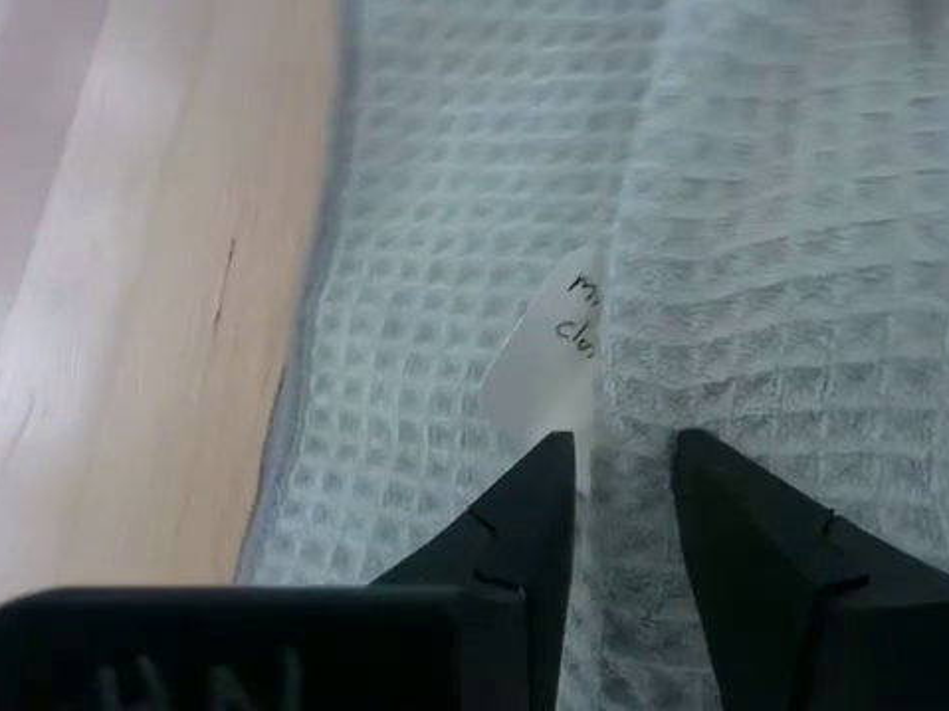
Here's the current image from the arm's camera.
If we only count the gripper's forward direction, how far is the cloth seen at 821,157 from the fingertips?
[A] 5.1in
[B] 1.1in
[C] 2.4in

B

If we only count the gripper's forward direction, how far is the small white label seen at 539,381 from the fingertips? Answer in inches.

1.0in

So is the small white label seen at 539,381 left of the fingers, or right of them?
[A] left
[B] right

A

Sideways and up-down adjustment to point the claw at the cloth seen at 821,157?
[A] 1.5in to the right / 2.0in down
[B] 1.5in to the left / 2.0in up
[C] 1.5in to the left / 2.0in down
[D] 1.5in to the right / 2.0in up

D

